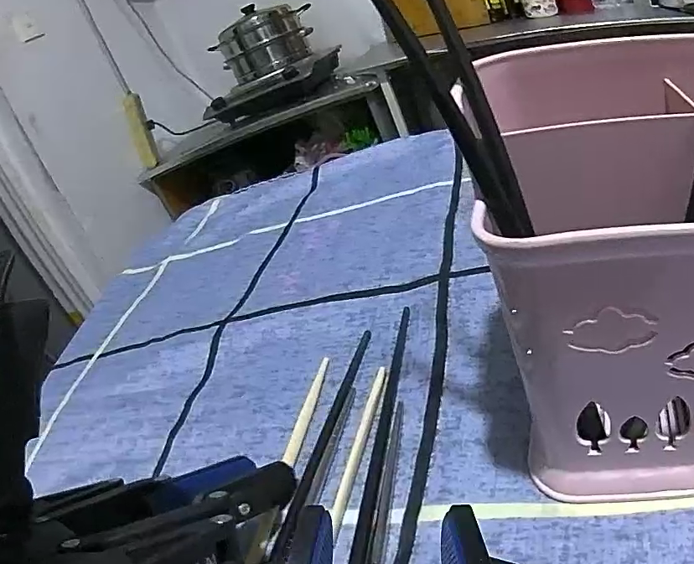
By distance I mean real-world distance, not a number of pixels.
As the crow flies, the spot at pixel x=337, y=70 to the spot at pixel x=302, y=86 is 25 centimetres.
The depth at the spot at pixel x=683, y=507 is 14 centimetres.
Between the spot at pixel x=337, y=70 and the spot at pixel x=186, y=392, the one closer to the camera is the spot at pixel x=186, y=392.
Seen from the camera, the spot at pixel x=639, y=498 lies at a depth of 15 centimetres.
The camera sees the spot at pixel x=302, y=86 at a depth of 124 centimetres.
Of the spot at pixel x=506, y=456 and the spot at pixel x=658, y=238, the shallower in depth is the spot at pixel x=658, y=238.
